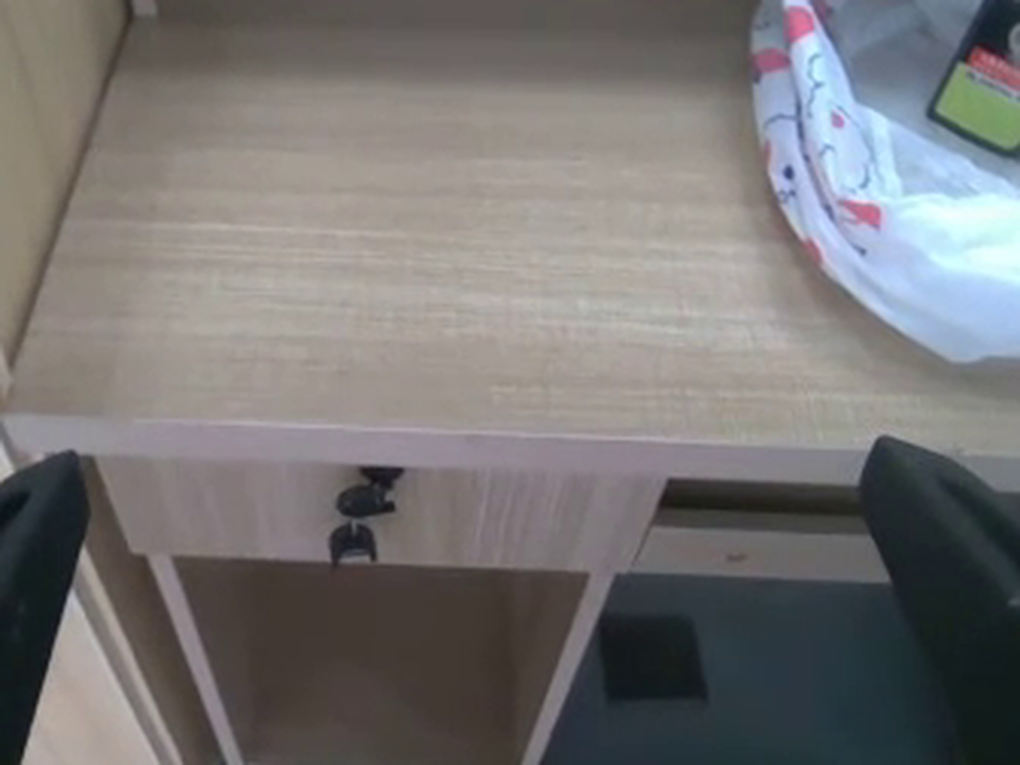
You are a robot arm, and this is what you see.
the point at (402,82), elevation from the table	0.0 centimetres
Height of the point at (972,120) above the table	1.5 centimetres
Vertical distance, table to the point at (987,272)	5.8 centimetres
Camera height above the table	35.3 centimetres
